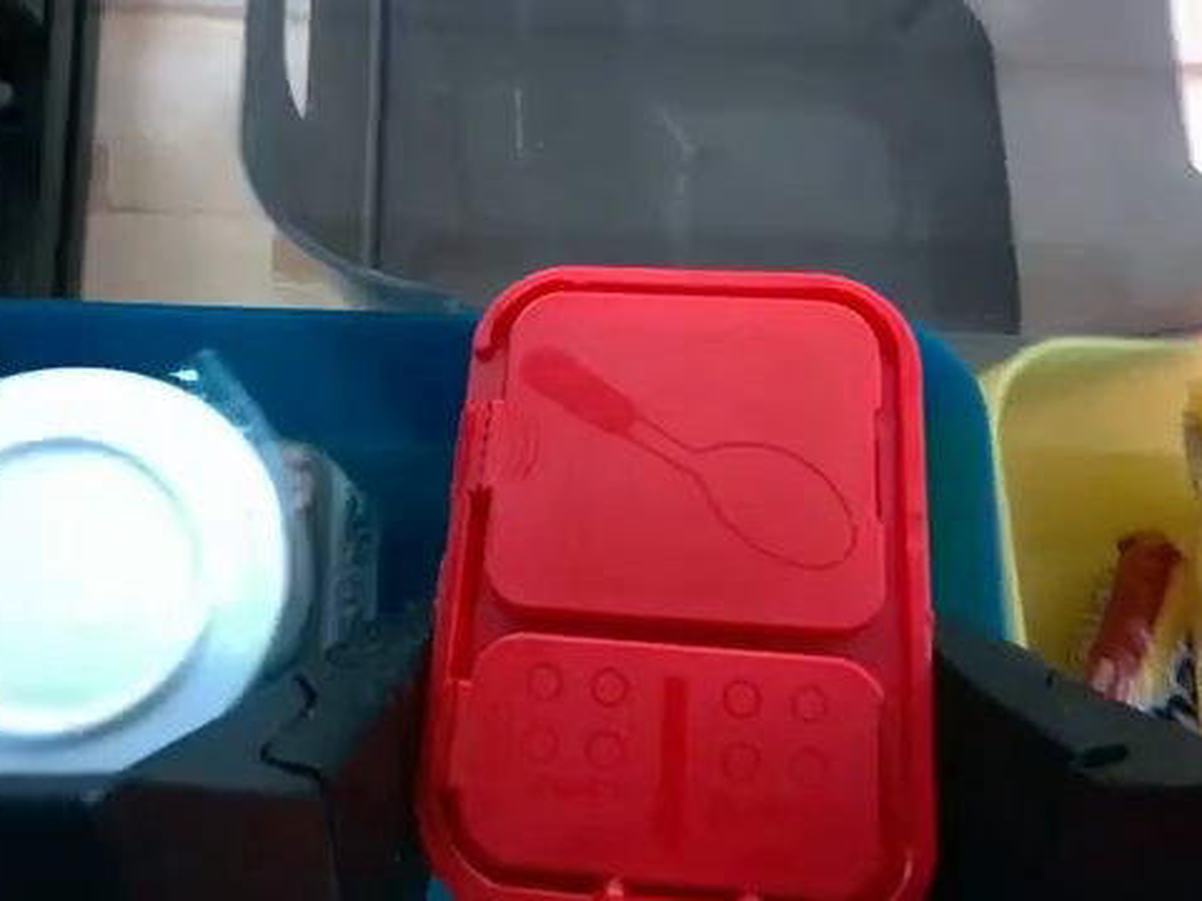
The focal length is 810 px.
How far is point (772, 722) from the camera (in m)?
0.07
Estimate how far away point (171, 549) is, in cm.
8.3
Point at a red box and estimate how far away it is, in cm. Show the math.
Position in the image: (677, 737)
Edges: (443, 584), (928, 582)
Size in the image = sqrt((928 - 443)**2 + (584 - 582)**2) = 485 px
True size ~ 4.6 cm
Depth = focal length * true size / size in the image = 810 * 4.6 / 485 = 7.7 cm
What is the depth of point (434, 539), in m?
0.19
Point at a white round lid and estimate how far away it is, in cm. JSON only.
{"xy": [58, 564], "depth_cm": 8.1}
